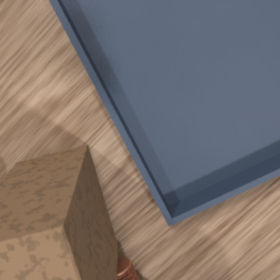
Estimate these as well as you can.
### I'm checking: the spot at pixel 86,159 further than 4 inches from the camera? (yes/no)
yes

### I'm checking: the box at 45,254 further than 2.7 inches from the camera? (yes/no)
yes

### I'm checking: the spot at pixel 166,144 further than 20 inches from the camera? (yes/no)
no

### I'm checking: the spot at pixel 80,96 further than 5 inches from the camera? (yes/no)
yes

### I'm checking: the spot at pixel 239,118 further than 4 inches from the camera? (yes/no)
yes

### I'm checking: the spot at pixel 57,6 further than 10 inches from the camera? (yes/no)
no

